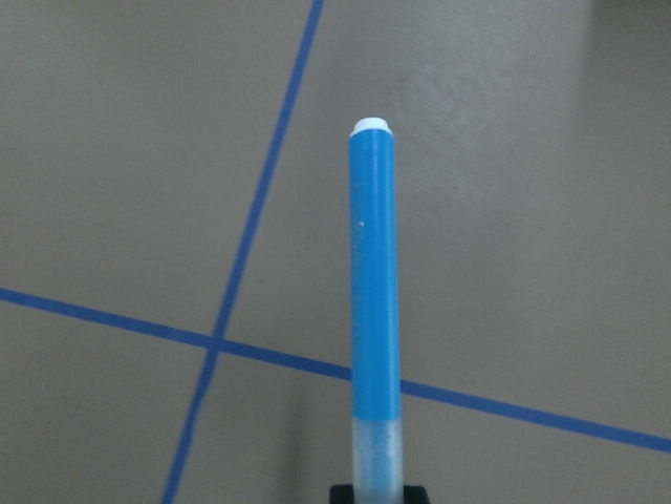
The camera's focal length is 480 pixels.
range to point (201, 370) ... 385 millimeters
depth of point (46, 256) ... 412 millimeters
point (211, 410) distance from viewpoint ... 380 millimeters
